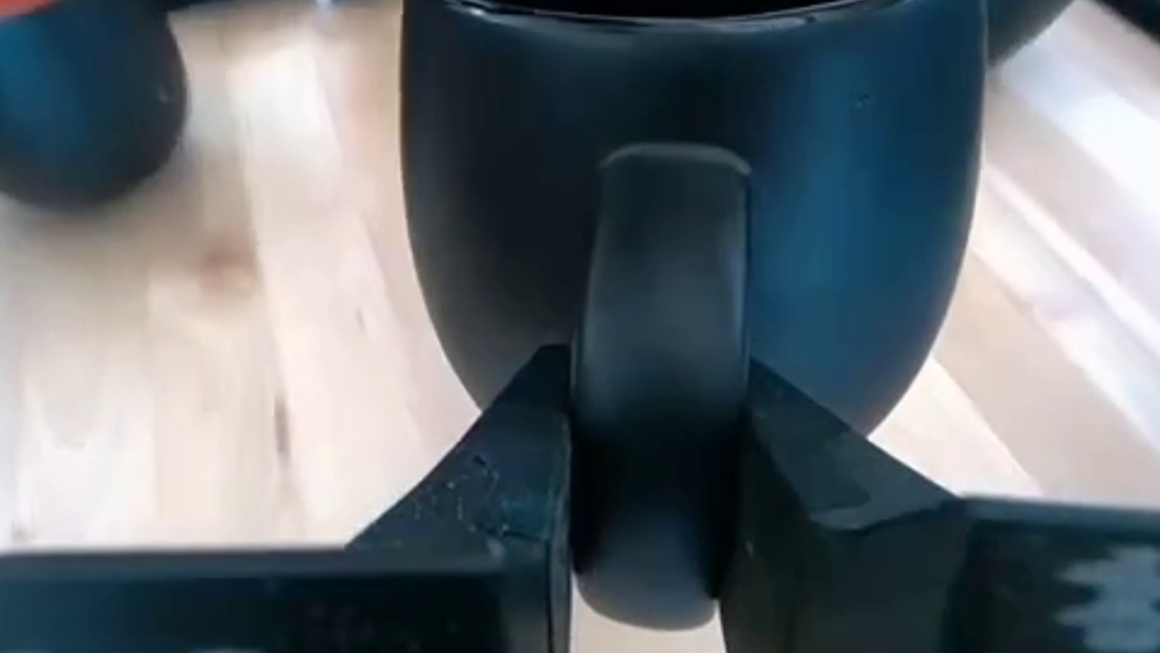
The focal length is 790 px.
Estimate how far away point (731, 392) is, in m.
0.084
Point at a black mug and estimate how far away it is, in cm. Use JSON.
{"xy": [1, 86], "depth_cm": 28.4}
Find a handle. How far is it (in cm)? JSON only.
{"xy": [661, 370], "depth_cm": 8.3}
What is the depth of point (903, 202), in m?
0.111
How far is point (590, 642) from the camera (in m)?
0.236
